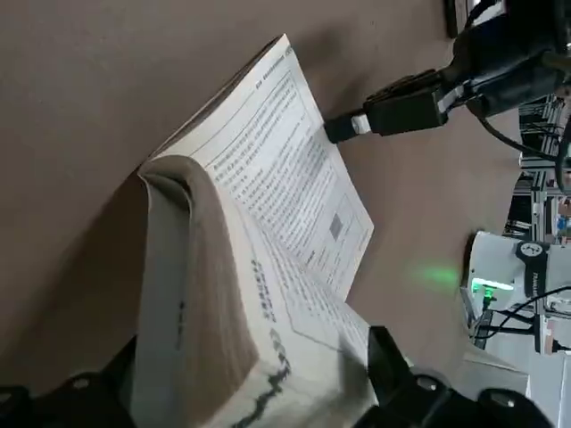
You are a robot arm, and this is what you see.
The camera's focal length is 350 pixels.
Prompt: how far away is point (354, 396) from the camera in this shot
(a) 10.5 inches
(b) 5.4 inches
(c) 20.5 inches
Response: b

Prompt: Depth-wise, which is further back, point (277, 86) or point (368, 45)?
(a) point (368, 45)
(b) point (277, 86)
Response: a

Prompt: Distance of point (510, 184) relative to point (130, 48)?
(a) 20.7 inches
(b) 47.0 inches
(c) 31.2 inches
(d) 70.9 inches
Response: b

